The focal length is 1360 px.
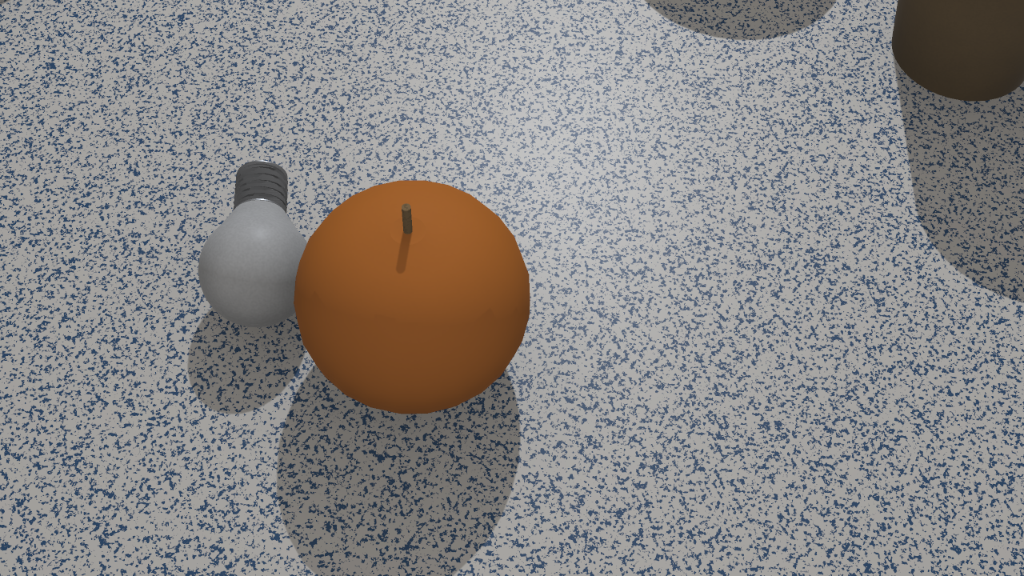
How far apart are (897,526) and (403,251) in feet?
0.53

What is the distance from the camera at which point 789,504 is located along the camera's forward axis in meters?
0.40

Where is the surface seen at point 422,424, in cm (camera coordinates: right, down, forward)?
(-2.7, 4.1, 40.9)

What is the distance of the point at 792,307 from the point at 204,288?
184 mm

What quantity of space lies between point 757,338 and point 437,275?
11.7cm

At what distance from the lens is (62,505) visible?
1.284ft

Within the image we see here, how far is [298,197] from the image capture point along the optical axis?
0.46 meters

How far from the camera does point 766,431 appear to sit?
0.41 m

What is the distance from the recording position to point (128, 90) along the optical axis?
48.6cm

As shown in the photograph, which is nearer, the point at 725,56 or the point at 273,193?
the point at 273,193

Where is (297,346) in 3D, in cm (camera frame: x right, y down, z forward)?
(-6.7, 1.8, 42.4)

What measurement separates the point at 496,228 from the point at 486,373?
41mm

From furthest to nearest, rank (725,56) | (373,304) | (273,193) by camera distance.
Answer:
1. (725,56)
2. (273,193)
3. (373,304)

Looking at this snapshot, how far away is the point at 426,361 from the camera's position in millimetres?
368

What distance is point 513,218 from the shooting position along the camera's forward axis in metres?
0.46

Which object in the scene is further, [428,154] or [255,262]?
[428,154]

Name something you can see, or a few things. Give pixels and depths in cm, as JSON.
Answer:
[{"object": "bulb", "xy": [254, 251], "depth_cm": 40.3}]

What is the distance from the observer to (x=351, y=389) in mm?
382
